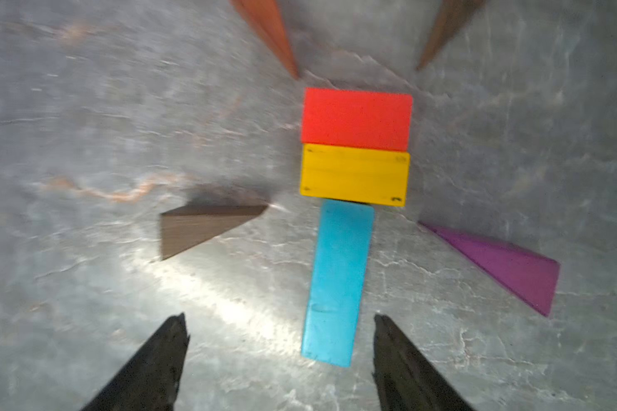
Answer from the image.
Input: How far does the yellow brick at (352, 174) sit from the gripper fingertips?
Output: 9.4 centimeters.
